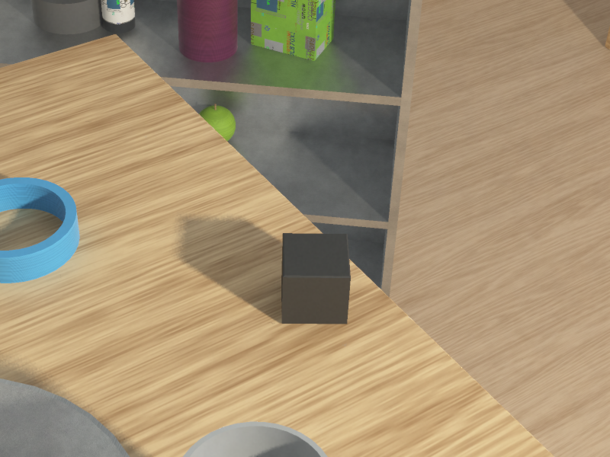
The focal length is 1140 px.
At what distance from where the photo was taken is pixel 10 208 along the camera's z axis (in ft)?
2.845

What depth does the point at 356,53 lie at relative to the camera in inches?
62.48

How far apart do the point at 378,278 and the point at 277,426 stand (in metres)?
1.286

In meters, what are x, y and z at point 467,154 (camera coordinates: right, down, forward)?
(0.309, -0.141, 2.164)

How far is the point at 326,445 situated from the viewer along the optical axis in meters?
0.704

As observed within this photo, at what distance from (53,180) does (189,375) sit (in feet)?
0.779

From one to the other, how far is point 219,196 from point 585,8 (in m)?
1.922

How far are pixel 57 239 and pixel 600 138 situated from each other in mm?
1609

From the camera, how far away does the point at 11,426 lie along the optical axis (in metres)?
0.678

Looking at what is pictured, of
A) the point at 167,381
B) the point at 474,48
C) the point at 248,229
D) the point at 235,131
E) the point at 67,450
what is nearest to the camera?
the point at 67,450

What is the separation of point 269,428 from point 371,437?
135mm

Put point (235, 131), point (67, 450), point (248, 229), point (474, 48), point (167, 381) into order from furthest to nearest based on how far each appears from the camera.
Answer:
point (474, 48), point (235, 131), point (248, 229), point (167, 381), point (67, 450)

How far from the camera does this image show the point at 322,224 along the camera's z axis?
192.6cm

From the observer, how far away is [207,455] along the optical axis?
1.930ft

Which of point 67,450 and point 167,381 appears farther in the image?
point 167,381

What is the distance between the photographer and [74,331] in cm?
77.2

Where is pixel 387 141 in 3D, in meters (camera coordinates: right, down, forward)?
(0.130, -0.138, 1.798)

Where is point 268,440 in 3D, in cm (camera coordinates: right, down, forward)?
(-1.9, 11.1, 59.6)

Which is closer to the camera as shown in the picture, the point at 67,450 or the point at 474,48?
the point at 67,450

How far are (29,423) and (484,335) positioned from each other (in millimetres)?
1208

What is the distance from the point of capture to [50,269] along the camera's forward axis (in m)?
0.814

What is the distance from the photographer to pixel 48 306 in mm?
789
